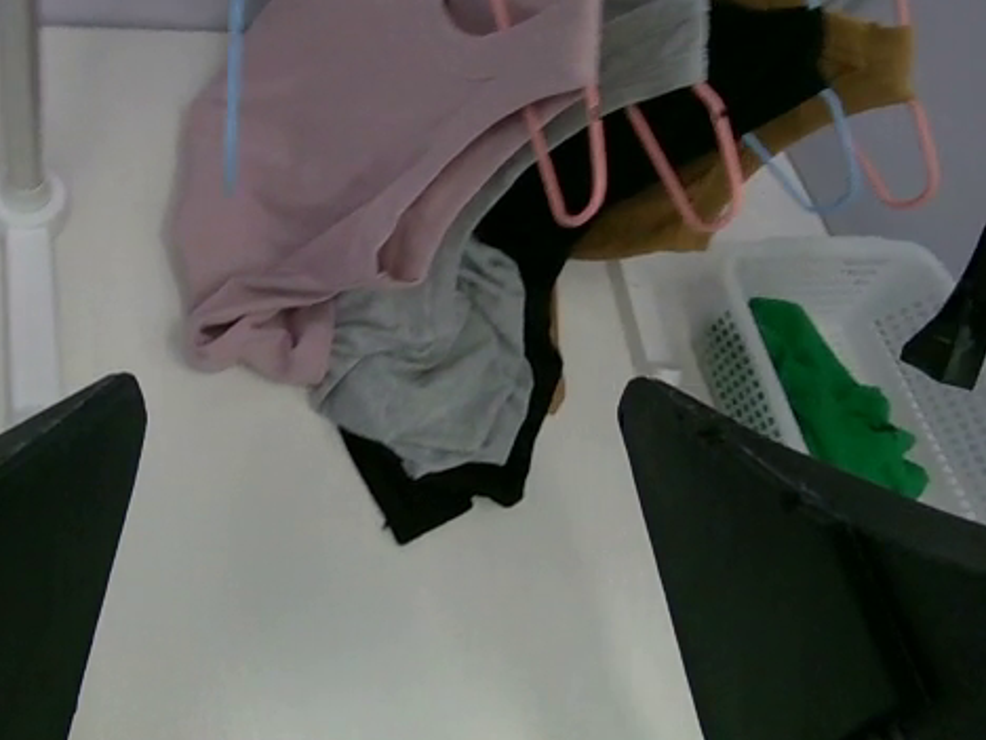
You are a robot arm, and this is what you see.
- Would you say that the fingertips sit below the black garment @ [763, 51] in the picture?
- yes
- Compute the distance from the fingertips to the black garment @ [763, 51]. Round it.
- 37 centimeters
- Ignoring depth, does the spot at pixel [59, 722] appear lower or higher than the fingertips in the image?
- lower
